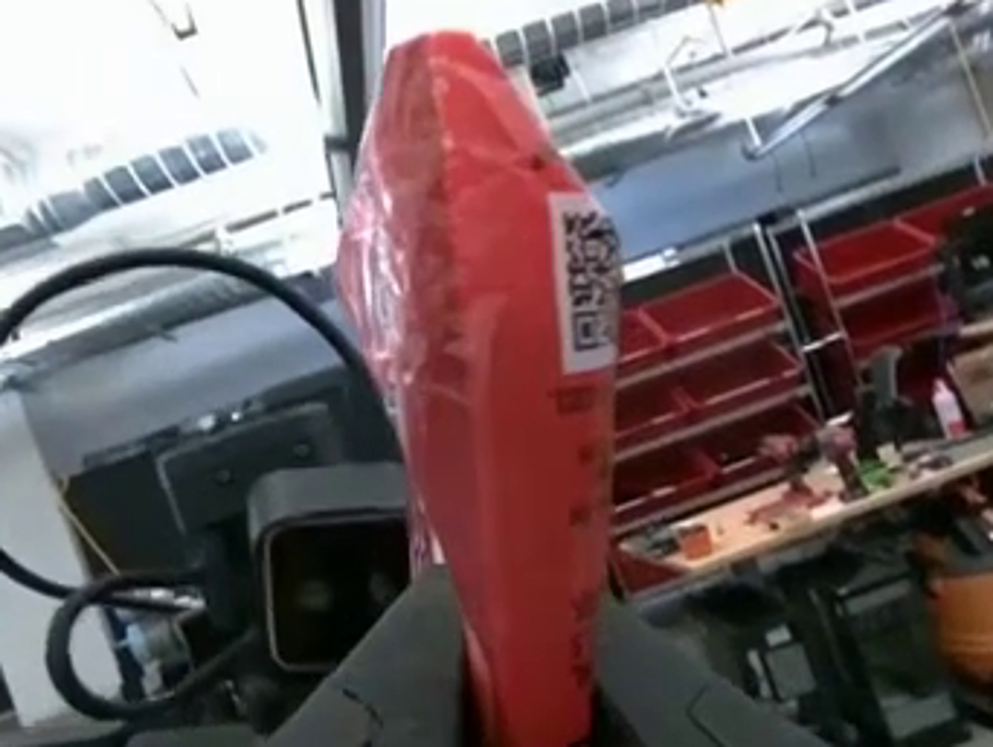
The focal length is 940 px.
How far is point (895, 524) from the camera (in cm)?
293.1
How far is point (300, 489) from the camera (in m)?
0.254
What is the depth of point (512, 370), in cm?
7.1
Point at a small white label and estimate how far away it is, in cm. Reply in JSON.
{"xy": [587, 248], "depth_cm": 7.1}
